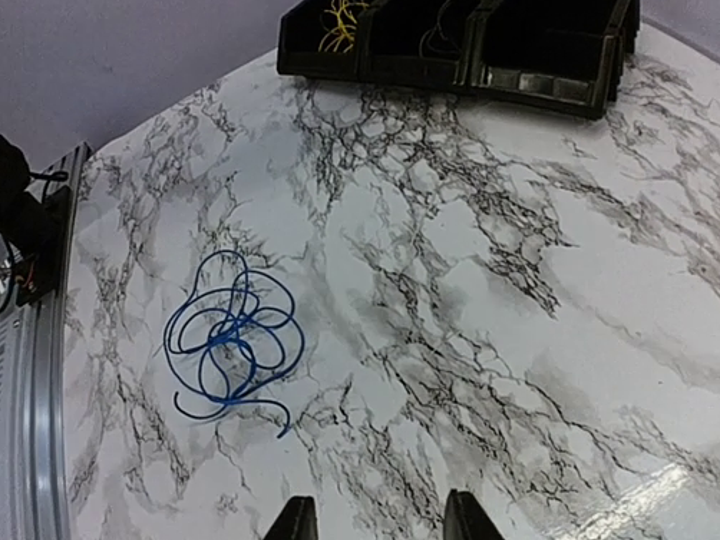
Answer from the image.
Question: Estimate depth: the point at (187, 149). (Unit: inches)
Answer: 21.7 in

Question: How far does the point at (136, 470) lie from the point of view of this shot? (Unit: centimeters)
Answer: 31.4 cm

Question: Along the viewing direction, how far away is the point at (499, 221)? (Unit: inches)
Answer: 13.6 in

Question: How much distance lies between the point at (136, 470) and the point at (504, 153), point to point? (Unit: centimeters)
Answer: 37.4 cm

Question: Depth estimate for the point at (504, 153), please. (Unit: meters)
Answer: 0.384 m

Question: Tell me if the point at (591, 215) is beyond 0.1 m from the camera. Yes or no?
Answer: yes

